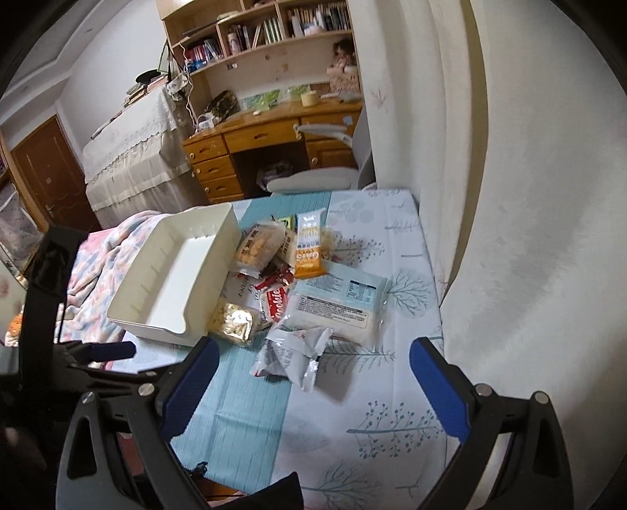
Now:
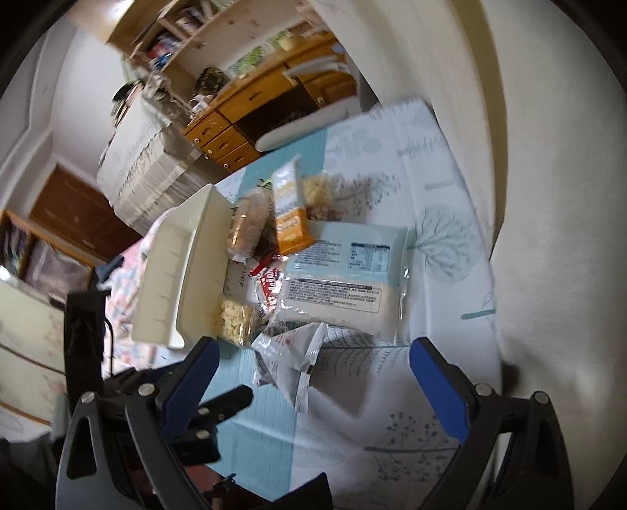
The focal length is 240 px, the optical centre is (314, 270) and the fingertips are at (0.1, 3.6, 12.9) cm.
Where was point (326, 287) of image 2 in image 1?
[329, 306]
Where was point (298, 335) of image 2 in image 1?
[310, 333]
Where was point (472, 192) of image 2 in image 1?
[435, 263]
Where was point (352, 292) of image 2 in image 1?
[348, 313]
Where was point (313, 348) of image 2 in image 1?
[321, 344]
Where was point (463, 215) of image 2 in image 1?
[425, 278]
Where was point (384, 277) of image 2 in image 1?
[371, 306]
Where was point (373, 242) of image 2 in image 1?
[365, 282]
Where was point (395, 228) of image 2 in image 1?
[380, 277]
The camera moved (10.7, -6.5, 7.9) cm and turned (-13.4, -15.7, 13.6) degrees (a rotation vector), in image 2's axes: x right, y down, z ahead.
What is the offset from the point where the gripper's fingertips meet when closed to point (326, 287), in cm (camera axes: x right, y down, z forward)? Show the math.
Match in image 1: (329, 306)
Lens distortion: small
Corrected for the turn = (329, 306) rotated by (13.4, 15.7, -13.6) degrees = (399, 237)
Shift in x = 399 - 326 = 73 px
Pixels from centre = 399 - 314 = 85 px
Depth = (focal length * move right - pixels from centre * move ahead) / shift = (240 * 10.7 - 85 * 7.9) / 73 = (2568 - 671.5) / 73 = 1896.5 / 73 = 26.0 cm
Right of the camera = (x - centre x) * depth / focal length = (326 - 314) * 26.0 / 240 = 1.3 cm
Down from the camera = (y - centre y) * depth / focal length = (287 - 270) * 26.0 / 240 = 1.8 cm
Offset = (right, down, depth) - fingertips = (1.3, 1.8, 26.0) - (0.1, 3.6, 12.9) = (1.2, -1.8, 13.1) cm
Between the fingers? no
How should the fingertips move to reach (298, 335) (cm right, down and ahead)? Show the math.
Match in image 1: (310, 333)
Lens distortion: small
Corrected for the turn = (310, 333) rotated by (13.4, 15.7, -13.6) degrees = (384, 268)
Shift in x = 384 - 298 = 86 px
Pixels from centre = 384 - 314 = 70 px
Depth = (focal length * move right - pixels from centre * move ahead) / shift = (240 * 10.7 - 70 * 7.9) / 86 = (2568 - 553) / 86 = 2015 / 86 = 23.4 cm
Right of the camera = (x - centre x) * depth / focal length = (298 - 314) * 23.4 / 240 = -1.6 cm
Down from the camera = (y - centre y) * depth / focal length = (335 - 270) * 23.4 / 240 = 6.3 cm
Offset = (right, down, depth) - fingertips = (-1.6, 6.3, 23.4) - (0.1, 3.6, 12.9) = (-1.7, 2.7, 10.5) cm
Between the fingers? no
